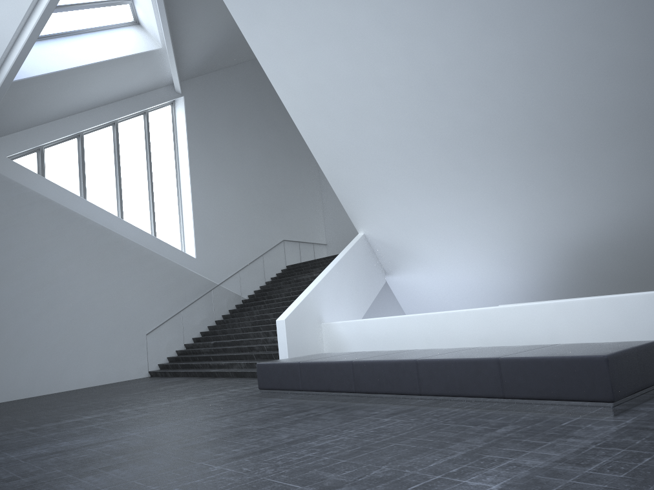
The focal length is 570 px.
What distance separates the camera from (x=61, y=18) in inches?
572

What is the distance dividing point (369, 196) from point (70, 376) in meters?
9.35

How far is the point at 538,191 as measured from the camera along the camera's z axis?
39.1 ft

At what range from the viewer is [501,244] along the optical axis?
1426 cm

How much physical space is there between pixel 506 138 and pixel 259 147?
14248mm

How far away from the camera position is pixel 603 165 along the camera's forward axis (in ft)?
34.2

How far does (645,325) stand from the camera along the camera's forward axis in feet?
28.2

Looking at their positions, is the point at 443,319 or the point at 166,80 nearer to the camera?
the point at 443,319

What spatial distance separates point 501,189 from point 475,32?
3.99 m

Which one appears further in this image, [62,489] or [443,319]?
[443,319]

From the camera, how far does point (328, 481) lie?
4188mm

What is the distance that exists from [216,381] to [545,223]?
8.32m

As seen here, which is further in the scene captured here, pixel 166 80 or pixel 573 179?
pixel 166 80

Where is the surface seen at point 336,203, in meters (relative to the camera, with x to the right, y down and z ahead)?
(0.43, -1.95, 26.60)

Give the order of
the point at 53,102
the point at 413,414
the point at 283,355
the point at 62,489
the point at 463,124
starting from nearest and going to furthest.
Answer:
the point at 62,489 → the point at 413,414 → the point at 463,124 → the point at 283,355 → the point at 53,102

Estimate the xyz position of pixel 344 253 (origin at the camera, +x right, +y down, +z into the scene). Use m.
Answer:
(0.51, 0.24, 16.30)

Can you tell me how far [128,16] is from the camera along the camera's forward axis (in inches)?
660

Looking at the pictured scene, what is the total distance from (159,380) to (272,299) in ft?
16.7

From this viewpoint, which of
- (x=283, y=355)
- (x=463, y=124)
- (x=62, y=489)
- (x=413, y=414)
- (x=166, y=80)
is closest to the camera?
(x=62, y=489)

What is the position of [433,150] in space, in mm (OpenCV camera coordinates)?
(2370, -2106, 12704)

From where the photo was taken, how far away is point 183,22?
1712cm

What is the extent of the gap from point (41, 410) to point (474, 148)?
10.0 meters

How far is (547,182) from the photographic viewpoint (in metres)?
11.6
